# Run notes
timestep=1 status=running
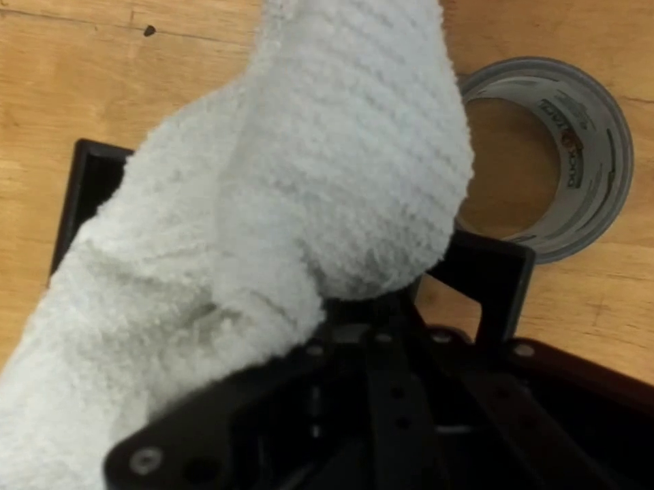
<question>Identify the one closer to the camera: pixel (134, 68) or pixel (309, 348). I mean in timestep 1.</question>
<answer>Pixel (309, 348)</answer>
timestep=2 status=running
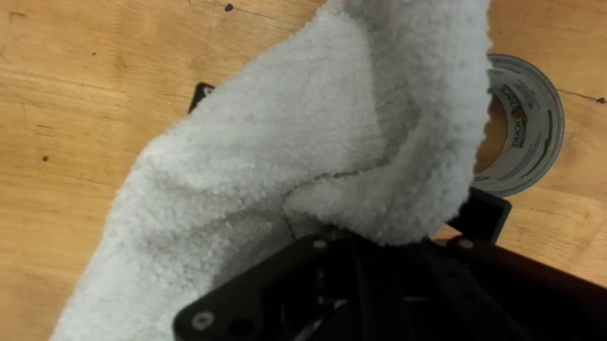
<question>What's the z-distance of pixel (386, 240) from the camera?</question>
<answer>114 millimeters</answer>
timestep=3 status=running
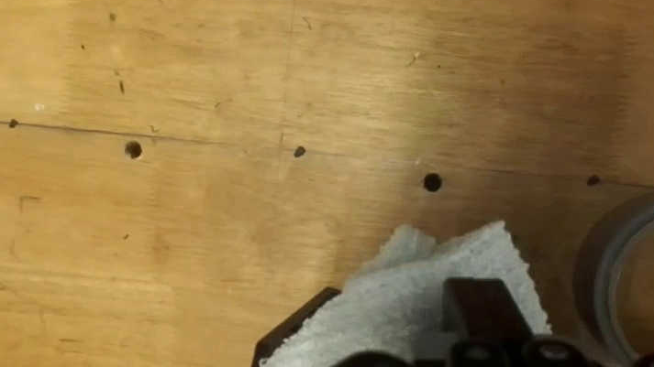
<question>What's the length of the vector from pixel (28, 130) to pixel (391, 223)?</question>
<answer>203 millimeters</answer>
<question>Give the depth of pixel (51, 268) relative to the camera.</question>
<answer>371 millimeters</answer>
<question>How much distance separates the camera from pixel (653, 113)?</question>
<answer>318 millimeters</answer>
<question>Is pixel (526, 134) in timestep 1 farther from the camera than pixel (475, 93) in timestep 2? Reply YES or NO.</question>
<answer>YES</answer>
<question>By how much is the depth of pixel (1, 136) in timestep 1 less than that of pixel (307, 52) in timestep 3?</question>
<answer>87 millimeters</answer>
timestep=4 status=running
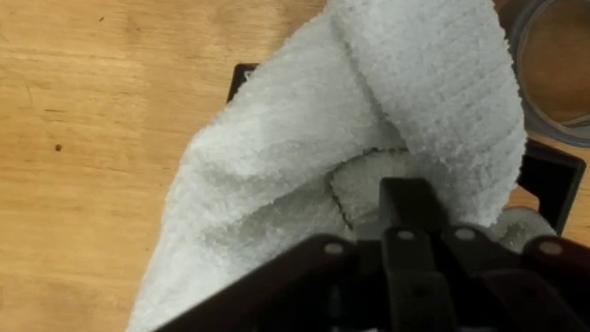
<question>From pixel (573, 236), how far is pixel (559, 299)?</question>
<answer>264 millimeters</answer>
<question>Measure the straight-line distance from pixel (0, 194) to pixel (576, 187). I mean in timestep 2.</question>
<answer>449 millimeters</answer>
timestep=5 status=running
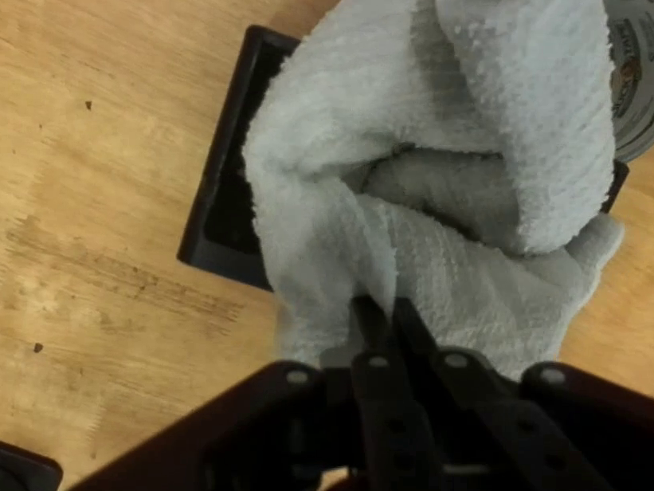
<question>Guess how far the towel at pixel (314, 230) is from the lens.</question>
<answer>170 millimeters</answer>
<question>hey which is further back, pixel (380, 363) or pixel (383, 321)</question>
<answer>Pixel (383, 321)</answer>
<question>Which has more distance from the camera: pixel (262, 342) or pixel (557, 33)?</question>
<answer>Pixel (262, 342)</answer>
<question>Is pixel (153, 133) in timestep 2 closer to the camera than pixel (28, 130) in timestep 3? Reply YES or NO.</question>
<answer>YES</answer>
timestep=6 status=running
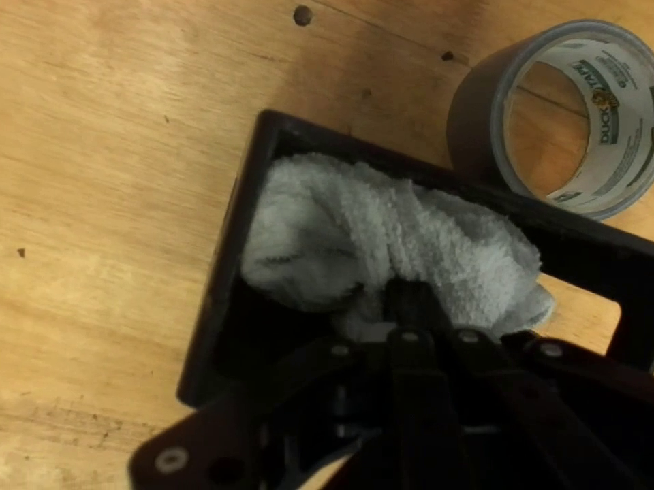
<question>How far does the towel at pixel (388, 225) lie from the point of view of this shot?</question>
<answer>164 millimeters</answer>
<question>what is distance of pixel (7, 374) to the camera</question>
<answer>247 millimeters</answer>
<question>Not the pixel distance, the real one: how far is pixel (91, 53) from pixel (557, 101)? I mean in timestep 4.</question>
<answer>289 millimeters</answer>
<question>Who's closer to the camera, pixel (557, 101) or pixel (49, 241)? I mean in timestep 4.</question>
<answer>Pixel (557, 101)</answer>
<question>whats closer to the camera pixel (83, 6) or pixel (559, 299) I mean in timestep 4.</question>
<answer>Pixel (559, 299)</answer>
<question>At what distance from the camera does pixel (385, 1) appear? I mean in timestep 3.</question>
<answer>340 millimeters</answer>
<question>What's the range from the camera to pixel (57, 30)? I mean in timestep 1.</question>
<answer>256 millimeters</answer>
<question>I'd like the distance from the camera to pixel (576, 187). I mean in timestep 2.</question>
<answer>276 millimeters</answer>
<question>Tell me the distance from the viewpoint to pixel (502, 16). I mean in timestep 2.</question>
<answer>258 millimeters</answer>
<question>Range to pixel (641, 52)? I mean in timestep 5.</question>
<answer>302 millimeters</answer>
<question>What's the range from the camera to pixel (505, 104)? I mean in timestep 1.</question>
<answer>272 millimeters</answer>
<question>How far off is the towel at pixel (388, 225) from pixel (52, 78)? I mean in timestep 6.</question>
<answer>176 millimeters</answer>
